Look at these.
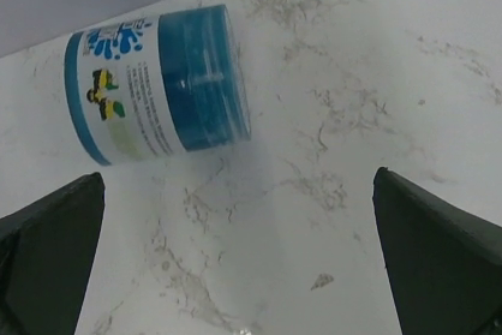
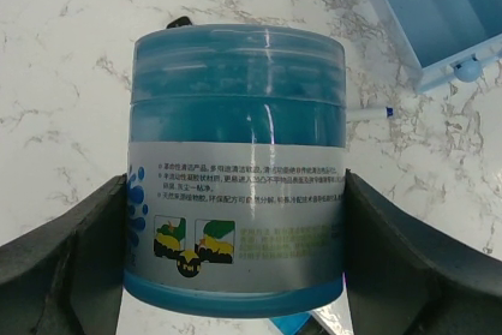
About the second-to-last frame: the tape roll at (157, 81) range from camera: 192 mm
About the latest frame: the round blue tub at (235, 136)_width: 58 mm
